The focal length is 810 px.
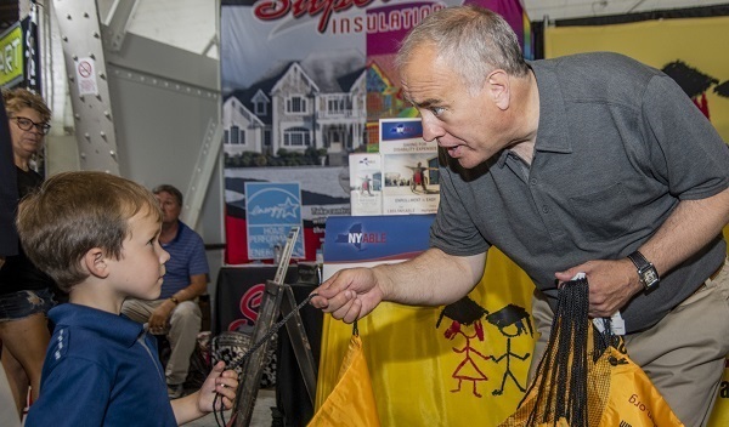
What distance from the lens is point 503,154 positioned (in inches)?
83.3

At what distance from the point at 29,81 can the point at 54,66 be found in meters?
0.89

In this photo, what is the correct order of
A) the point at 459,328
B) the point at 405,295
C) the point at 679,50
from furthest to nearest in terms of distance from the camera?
1. the point at 679,50
2. the point at 459,328
3. the point at 405,295

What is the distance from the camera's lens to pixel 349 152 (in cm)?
718

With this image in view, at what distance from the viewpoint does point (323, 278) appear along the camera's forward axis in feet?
12.0

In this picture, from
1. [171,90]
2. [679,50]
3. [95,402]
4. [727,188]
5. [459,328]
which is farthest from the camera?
[171,90]

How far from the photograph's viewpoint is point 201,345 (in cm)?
588

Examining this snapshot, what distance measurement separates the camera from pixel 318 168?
7176mm

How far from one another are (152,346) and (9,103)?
212 cm

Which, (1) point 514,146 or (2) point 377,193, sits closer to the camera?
(1) point 514,146

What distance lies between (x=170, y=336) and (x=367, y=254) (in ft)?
8.36

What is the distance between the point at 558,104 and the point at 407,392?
1837 mm

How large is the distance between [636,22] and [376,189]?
3264 millimetres

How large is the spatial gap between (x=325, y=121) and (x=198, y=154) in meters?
1.41

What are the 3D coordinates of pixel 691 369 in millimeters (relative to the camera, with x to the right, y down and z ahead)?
(874, 417, 2156)

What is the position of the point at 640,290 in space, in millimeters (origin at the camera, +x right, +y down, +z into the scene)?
(676, 189, 1974)

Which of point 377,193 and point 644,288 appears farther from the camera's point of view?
point 377,193

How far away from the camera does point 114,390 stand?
1718 millimetres

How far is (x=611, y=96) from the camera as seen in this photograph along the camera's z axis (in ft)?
6.35

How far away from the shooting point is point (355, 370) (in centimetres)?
216

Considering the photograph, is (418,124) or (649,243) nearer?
(649,243)

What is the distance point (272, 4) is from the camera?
7.32 m

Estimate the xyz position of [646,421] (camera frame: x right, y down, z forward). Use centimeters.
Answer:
(63, 47, 181)
